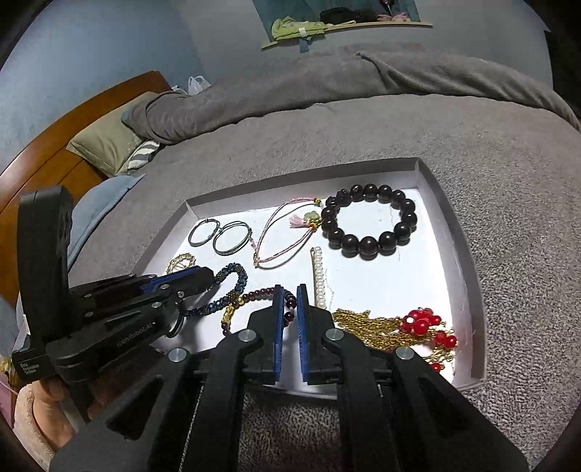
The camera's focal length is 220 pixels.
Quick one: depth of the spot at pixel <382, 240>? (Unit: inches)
approx. 6.0 in
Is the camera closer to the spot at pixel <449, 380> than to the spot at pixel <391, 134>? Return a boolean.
true
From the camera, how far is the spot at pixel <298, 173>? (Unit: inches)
approx. 8.7 in
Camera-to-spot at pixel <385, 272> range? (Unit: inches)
approx. 5.7 in
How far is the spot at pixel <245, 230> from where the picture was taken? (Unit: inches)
approx. 9.5 in
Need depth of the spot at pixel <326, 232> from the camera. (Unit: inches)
approx. 7.4 in
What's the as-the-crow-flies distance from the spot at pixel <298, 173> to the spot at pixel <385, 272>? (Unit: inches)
approx. 5.1 in
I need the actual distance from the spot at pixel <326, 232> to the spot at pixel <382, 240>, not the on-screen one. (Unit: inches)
approx. 2.0 in
